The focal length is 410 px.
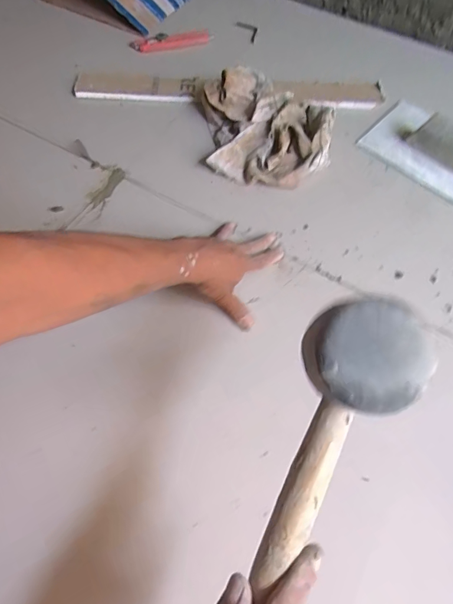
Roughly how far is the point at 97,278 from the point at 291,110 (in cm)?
49.1

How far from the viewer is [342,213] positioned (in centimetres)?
59.9

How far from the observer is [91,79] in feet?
2.441

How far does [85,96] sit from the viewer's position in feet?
2.345

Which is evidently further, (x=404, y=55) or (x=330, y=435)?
(x=404, y=55)

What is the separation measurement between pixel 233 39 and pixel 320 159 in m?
0.413

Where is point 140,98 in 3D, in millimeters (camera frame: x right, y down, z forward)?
(-152, -361, 723)

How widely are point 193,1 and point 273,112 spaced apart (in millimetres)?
491

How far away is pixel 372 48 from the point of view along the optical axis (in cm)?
87.6

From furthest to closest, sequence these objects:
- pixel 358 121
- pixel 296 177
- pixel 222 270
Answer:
pixel 358 121, pixel 296 177, pixel 222 270

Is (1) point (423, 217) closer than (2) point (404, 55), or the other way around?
(1) point (423, 217)

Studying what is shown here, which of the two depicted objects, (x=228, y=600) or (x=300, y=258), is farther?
(x=300, y=258)

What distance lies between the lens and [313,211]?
59.9cm

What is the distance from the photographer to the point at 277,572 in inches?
9.61

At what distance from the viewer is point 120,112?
29.63 inches

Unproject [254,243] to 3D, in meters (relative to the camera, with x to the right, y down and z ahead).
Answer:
(0.038, -0.080, 0.552)

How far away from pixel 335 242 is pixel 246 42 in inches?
21.22

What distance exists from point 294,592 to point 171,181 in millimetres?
555

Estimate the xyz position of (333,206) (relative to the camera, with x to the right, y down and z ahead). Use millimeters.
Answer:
(159, -142, 604)

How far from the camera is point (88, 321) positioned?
50.1 centimetres

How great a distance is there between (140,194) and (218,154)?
0.135 meters

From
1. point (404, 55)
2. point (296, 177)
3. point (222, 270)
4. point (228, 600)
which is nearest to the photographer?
point (228, 600)

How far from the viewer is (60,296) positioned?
0.271 meters
